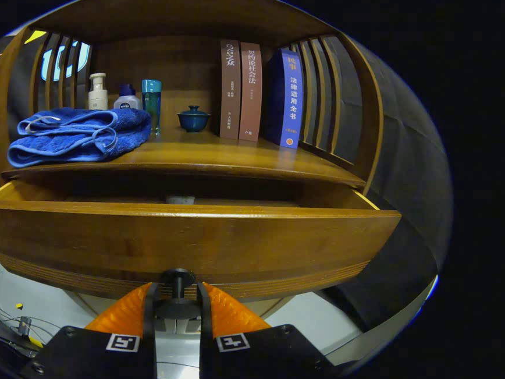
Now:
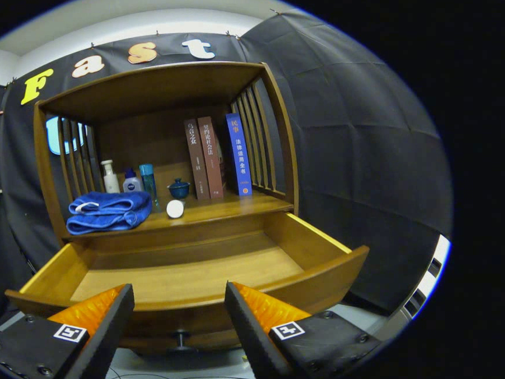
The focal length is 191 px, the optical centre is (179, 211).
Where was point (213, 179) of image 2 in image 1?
[249, 114]
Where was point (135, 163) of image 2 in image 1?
[137, 80]
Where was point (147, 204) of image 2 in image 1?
[142, 128]
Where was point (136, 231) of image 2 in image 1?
[114, 166]
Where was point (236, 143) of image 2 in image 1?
[290, 81]
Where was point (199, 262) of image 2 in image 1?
hidden
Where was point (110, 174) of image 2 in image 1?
[99, 90]
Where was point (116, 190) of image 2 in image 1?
[101, 108]
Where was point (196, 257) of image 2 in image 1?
hidden
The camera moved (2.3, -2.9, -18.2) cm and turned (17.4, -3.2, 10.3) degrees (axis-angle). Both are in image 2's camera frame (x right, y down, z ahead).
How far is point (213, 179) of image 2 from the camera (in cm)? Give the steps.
Same point in image 1: (249, 114)
Lens distortion: too large to triangulate
Estimated depth ~ 52.8 cm
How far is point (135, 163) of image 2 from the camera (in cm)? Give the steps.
Same point in image 1: (137, 80)
Lens distortion: too large to triangulate
Estimated depth ~ 67.1 cm
